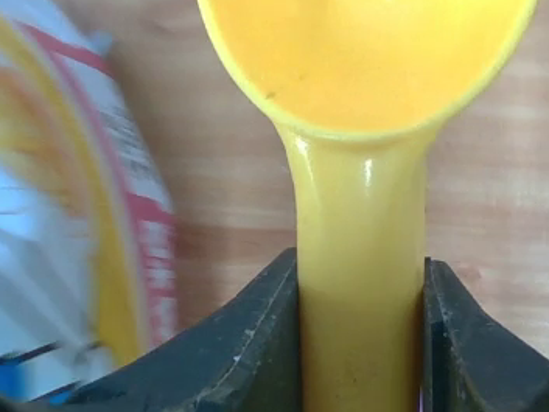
camera depth of point (x=440, y=95) (mm) = 108
point (x=308, y=352) distance to camera (mm) = 122
farther item, point (x=148, y=238) vs point (x=56, y=246) = point (x=148, y=238)
distance camera to point (x=143, y=252) (mm) = 213
viewer distance to point (x=244, y=0) (mm) = 119
point (x=542, y=314) depth value (mm) = 230
spatial distance point (x=148, y=238) to point (x=244, y=0) (mm) = 115
